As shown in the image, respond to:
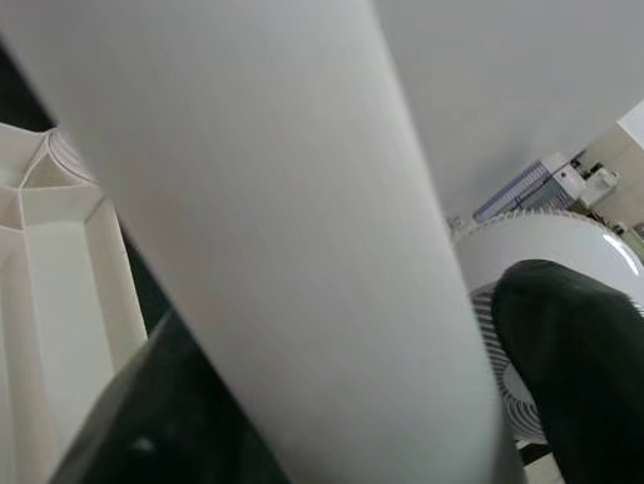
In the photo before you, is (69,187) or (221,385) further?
(69,187)

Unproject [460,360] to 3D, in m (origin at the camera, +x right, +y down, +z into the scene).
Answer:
(0.016, 0.014, 0.058)

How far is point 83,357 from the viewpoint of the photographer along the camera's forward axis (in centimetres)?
25.6

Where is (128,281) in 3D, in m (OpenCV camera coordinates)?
(-0.110, 0.022, 0.295)

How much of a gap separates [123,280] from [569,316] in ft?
0.893

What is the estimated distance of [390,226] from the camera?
0.175ft

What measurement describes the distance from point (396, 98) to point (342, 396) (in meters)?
0.033

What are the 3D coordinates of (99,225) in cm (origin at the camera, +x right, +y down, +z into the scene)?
(-13.8, -1.1, 32.4)

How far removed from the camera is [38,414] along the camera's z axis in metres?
0.227

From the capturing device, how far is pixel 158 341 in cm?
6.4

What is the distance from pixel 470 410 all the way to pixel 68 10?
0.195 feet

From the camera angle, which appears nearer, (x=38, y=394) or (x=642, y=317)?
(x=642, y=317)

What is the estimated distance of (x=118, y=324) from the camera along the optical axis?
281mm

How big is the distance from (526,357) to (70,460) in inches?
2.44

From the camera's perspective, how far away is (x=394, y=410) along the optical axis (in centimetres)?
5.6

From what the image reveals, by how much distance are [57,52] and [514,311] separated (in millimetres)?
71

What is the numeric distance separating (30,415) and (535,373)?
0.745 ft

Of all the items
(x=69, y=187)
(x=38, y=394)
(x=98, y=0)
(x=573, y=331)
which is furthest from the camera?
(x=69, y=187)

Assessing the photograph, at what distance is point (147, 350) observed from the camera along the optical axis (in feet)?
0.209

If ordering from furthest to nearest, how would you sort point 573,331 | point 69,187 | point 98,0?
point 69,187 → point 573,331 → point 98,0

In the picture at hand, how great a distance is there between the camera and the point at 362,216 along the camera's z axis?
0.173 feet

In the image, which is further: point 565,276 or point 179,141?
point 565,276

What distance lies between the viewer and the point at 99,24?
0.048 metres
